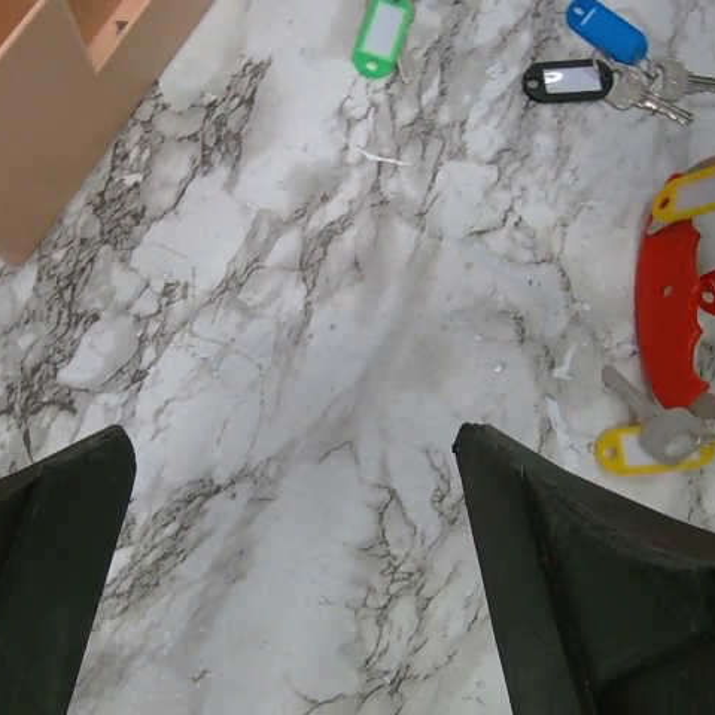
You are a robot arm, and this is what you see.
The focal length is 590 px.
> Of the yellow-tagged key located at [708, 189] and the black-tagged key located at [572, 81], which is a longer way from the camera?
The black-tagged key.
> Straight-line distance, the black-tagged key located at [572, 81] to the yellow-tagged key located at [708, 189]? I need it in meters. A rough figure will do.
Approximately 0.10 m.
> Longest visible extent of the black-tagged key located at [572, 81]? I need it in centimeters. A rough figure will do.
Approximately 5 cm.
